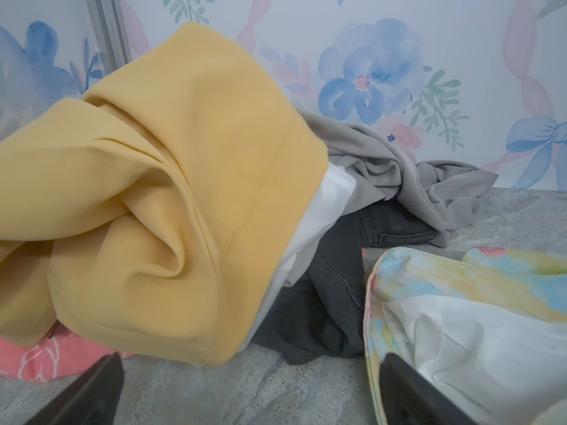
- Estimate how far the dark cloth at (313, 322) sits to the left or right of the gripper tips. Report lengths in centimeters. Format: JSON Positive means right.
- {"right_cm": 5.1}
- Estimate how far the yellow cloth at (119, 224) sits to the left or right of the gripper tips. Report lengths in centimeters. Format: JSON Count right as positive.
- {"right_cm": -7.1}
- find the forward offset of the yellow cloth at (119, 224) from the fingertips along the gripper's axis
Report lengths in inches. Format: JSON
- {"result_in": 2.8}
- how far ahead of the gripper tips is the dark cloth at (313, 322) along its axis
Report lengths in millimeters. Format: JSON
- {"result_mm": 88}
